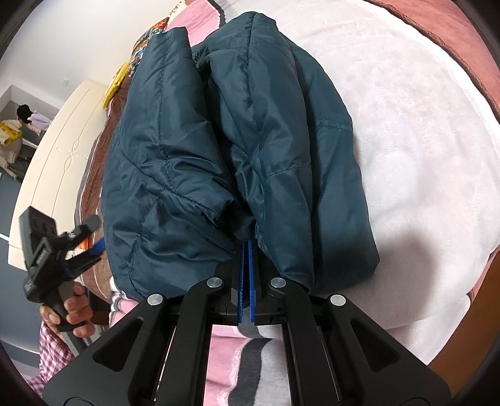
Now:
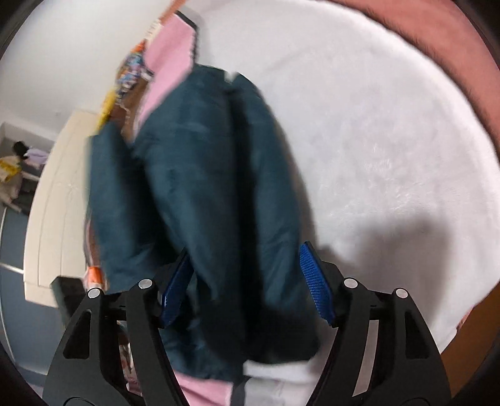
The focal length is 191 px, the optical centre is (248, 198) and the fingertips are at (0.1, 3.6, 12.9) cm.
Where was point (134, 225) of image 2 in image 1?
[192, 98]
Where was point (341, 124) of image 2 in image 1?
[371, 70]
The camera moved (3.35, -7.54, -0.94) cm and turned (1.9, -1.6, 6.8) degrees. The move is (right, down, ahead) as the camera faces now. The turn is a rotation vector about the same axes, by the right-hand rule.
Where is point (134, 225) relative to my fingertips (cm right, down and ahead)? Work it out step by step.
In image 1: (192, 98)
Lens distortion: too large to triangulate
Depth by eye: about 12.1 cm
Right of the camera: about -8.4 cm
Down from the camera: about 2.0 cm
From the fingertips = (right, down, depth) - fingertips = (-8.4, 2.0, 12.1) - (0.1, 3.6, 12.9) = (-8.5, -1.6, -0.8) cm
Between the fingers? no
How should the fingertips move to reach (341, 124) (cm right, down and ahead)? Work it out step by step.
In image 1: (371, 70)
Lens distortion: too large to triangulate
Depth by eye: about 14.3 cm
Right of the camera: about 8.1 cm
Down from the camera: about -6.5 cm
From the fingertips = (right, down, depth) - fingertips = (8.1, -6.5, 14.3) - (0.1, 3.6, 12.9) = (8.0, -10.1, 1.4) cm
Between the fingers? no
